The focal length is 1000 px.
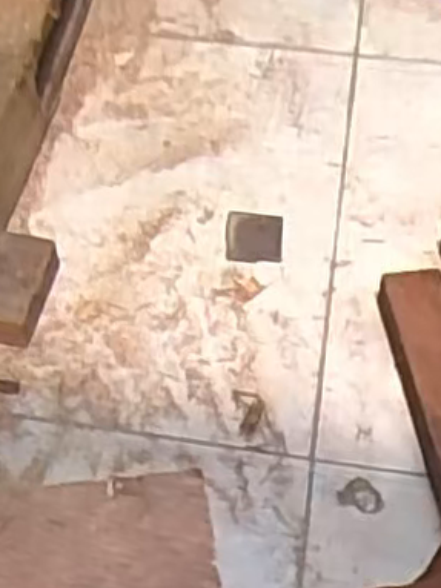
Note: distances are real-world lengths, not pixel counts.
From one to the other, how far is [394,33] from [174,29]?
19.0cm

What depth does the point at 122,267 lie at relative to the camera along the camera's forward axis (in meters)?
0.74

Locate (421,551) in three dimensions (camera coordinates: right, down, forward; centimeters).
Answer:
(12.2, 15.6, 60.3)

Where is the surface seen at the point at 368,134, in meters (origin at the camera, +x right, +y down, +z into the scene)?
(0.115, -0.124, 0.823)

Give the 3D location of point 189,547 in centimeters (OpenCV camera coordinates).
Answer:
(-1.8, 15.1, 58.5)

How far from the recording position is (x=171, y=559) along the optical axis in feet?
1.90

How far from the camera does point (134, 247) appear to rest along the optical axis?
2.452 ft

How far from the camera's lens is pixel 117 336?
699 millimetres

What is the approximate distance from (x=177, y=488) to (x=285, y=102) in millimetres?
374

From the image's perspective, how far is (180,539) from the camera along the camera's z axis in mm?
588

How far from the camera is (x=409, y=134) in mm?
826

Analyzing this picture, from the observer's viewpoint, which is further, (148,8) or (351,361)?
(148,8)

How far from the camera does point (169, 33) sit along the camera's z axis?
0.91 meters

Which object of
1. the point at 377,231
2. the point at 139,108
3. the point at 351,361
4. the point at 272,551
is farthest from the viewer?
the point at 139,108

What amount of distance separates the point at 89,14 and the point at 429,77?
0.30m

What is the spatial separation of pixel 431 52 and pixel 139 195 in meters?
0.30

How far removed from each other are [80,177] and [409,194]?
0.25 meters

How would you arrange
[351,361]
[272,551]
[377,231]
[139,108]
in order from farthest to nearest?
[139,108]
[377,231]
[351,361]
[272,551]

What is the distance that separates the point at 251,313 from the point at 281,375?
5.5cm

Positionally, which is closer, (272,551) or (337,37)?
(272,551)

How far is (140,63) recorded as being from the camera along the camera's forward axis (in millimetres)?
877

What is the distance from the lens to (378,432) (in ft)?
2.16

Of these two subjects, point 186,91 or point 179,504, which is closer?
point 179,504
